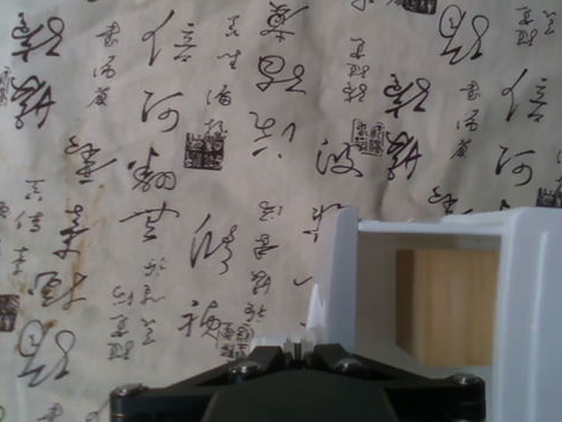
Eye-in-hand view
pixel [559, 321] z distance from camera (mm): 241
pixel [67, 106] depth (from camera) (mm): 435
range to pixel [467, 211] (mm): 443
